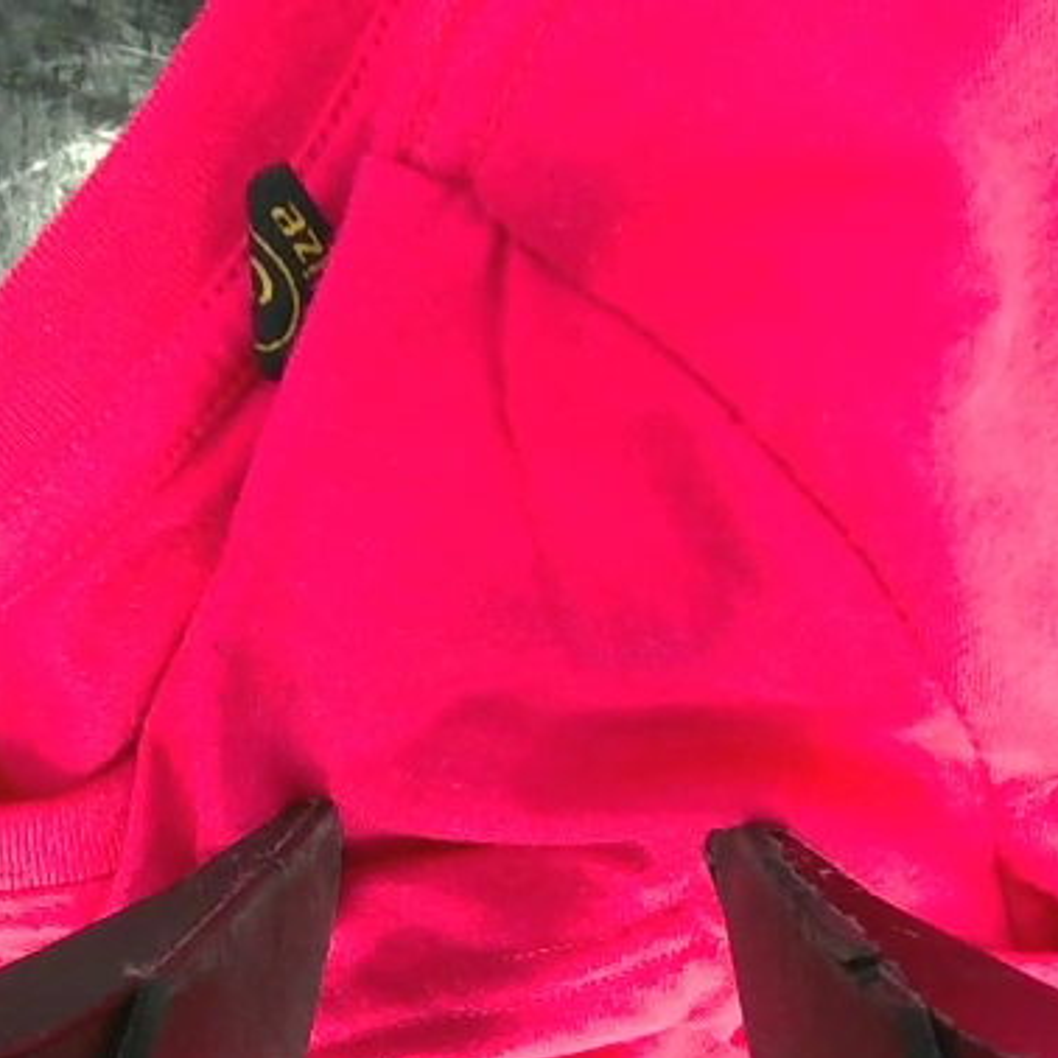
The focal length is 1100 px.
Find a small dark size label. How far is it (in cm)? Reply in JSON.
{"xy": [292, 236], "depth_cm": 10.5}
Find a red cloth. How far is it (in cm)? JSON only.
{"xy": [863, 426], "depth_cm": 11.7}
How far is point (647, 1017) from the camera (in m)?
0.159
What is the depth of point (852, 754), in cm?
13.8
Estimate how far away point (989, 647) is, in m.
0.132
